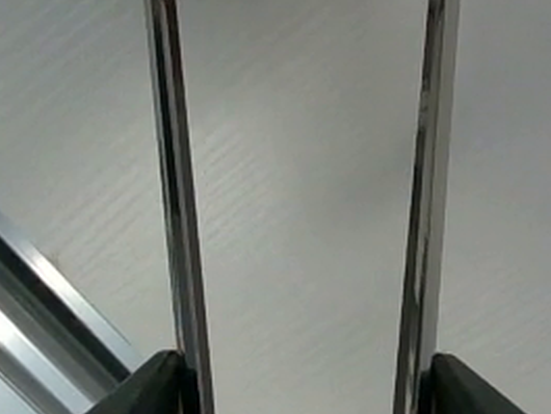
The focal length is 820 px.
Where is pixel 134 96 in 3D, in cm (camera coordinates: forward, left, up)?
(25.2, 4.3, 3.3)

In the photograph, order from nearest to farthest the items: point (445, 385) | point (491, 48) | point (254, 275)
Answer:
point (445, 385) < point (491, 48) < point (254, 275)

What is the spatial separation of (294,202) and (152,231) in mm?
47

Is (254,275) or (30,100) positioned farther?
(254,275)

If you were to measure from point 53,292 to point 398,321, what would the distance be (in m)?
0.119

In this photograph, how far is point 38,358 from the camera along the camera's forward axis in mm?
287

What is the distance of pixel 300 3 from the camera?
241 millimetres

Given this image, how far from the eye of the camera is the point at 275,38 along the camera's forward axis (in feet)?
0.802

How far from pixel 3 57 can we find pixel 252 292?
0.107 metres

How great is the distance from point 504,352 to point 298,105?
11.5 cm

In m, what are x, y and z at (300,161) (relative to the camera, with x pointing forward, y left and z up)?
(0.258, -0.008, 0.014)

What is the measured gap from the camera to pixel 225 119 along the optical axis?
254 mm

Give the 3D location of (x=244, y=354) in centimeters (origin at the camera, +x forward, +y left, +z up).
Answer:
(28.4, 1.1, -5.2)

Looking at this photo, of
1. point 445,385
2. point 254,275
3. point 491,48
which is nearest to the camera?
point 445,385

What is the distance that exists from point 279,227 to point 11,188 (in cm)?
8.6

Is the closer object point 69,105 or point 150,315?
point 69,105

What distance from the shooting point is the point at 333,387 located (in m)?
0.289

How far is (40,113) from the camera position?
0.254m

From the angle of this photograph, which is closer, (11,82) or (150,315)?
(11,82)

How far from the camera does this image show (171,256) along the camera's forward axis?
0.268 m

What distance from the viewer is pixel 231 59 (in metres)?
0.247

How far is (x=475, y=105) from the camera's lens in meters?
0.251

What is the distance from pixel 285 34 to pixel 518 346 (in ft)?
0.443
